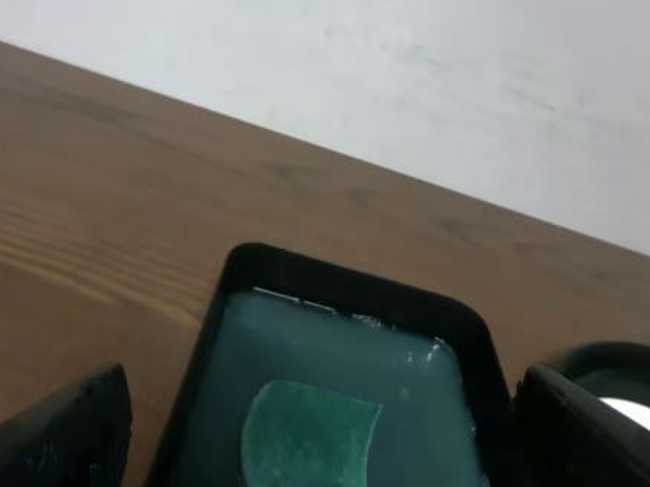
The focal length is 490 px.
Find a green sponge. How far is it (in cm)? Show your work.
Location: (309, 426)
Edge pixels: (243, 429), (368, 453)
Span in the image = √((368 − 243)² + (453 − 429)²) = 127 px
Physical span ≈ 6.5 cm
Depth = focal length × physical span ÷ span in the image = 490 × 6.5 ÷ 127 = 25.1 cm
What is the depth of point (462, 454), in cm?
29.0
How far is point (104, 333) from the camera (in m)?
0.285
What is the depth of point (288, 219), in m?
0.448
